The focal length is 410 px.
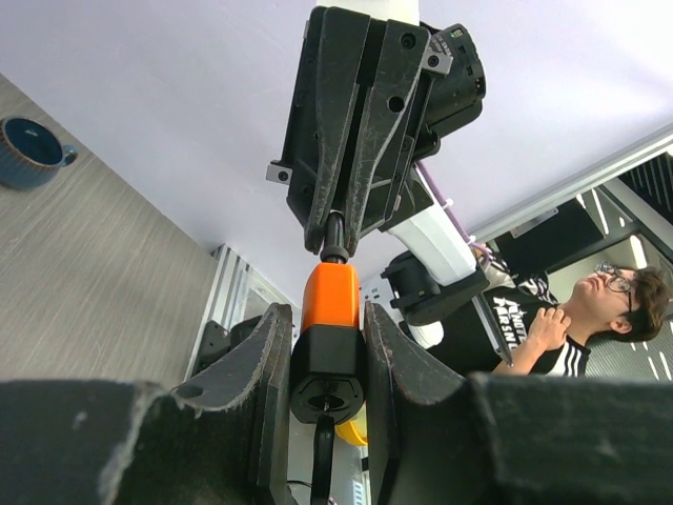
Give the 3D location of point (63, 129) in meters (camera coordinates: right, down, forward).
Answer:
(-0.448, -0.204, 0.668)

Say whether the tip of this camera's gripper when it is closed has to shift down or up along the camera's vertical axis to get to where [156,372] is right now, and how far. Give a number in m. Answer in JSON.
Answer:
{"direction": "down", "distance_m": 0.153}

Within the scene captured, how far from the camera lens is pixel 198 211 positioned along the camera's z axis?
2.756 ft

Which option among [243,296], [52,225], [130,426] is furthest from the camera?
[243,296]

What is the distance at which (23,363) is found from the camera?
452 mm

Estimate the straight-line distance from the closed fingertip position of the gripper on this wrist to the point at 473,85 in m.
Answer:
0.230

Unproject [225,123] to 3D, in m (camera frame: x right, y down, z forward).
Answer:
(-0.197, -0.231, 0.725)

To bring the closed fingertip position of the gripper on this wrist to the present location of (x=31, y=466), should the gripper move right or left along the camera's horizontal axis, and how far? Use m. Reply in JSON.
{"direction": "left", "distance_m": 0.019}

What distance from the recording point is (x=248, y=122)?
0.725 m

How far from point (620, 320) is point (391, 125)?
1.149 metres

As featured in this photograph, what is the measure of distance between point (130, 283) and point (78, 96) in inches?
13.13

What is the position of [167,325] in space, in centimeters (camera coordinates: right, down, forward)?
(-27.0, 11.3, 65.4)

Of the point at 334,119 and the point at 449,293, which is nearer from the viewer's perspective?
the point at 334,119

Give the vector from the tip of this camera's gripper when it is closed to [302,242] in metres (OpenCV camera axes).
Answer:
(-0.074, -0.045, 0.757)

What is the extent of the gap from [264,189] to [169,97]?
0.758 feet

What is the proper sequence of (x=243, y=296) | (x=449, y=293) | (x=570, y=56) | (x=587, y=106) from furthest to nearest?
(x=243, y=296)
(x=587, y=106)
(x=570, y=56)
(x=449, y=293)

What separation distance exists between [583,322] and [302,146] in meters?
1.142

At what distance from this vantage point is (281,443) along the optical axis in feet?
0.313

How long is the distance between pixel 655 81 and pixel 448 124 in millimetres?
629

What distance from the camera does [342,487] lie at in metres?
0.832

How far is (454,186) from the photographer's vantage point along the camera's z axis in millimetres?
824

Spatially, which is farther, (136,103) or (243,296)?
(243,296)

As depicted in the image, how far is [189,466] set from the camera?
4.5cm

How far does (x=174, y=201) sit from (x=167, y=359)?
33.8 centimetres

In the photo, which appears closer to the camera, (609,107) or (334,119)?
(334,119)

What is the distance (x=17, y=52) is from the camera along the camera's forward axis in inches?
25.09

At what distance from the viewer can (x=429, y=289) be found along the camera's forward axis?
512mm
